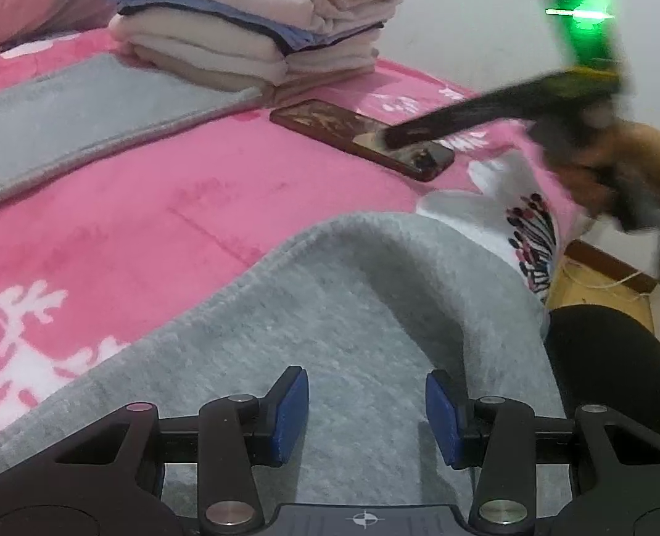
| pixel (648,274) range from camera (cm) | 127 |
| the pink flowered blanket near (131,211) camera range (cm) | 25 |
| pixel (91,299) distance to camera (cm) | 19 |
